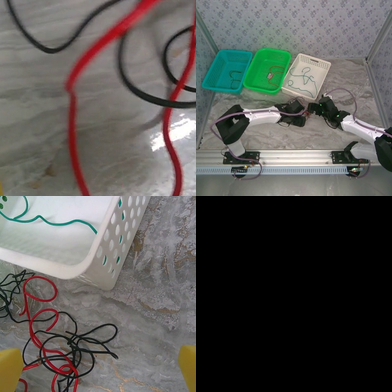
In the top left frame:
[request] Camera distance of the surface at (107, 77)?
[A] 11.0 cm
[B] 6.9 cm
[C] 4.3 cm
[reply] A
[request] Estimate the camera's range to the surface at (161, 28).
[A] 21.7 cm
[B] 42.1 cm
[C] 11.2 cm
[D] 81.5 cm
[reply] C
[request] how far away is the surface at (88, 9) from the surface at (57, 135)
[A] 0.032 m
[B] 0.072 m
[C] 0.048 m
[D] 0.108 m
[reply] C
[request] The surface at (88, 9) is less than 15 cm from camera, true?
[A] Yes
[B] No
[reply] A
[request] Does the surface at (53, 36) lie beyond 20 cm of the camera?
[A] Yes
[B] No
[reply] B
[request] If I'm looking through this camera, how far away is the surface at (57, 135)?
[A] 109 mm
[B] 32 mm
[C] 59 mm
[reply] A
